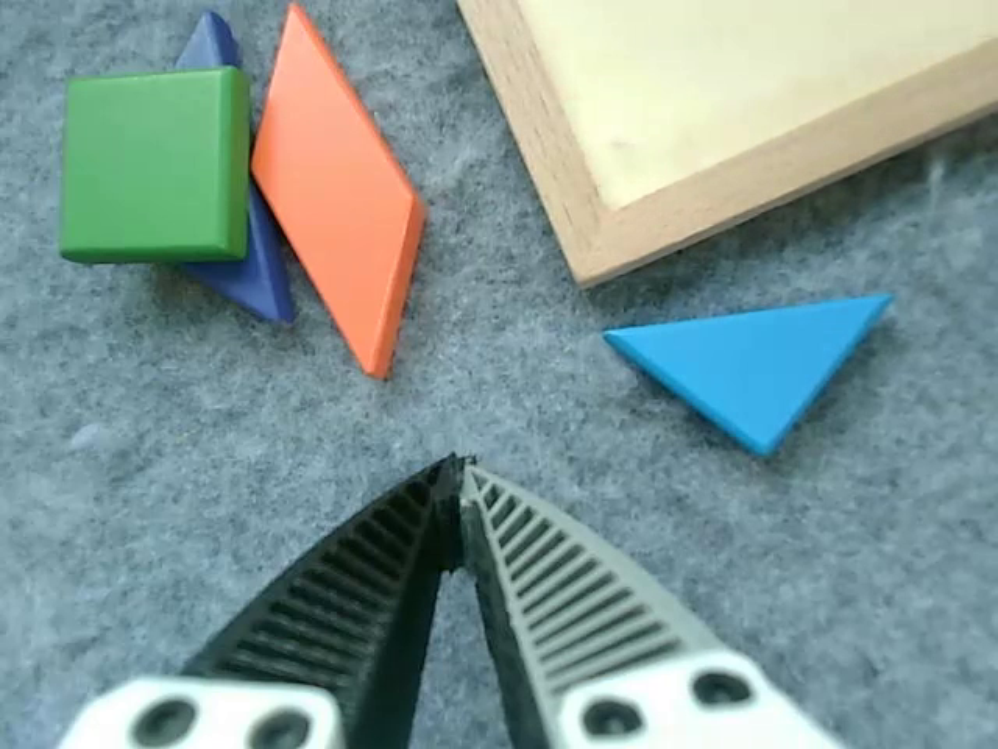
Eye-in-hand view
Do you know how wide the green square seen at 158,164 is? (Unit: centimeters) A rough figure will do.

4 centimeters or so.

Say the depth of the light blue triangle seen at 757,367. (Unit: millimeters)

Roughly 112 millimeters from the viewpoint.

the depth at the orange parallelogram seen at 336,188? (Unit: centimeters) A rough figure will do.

The orange parallelogram seen at 336,188 sits about 13 centimeters away.

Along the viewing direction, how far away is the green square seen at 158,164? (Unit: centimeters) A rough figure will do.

Depth: 13 centimeters.

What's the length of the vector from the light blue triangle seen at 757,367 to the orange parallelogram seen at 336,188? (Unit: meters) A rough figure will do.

0.08 meters

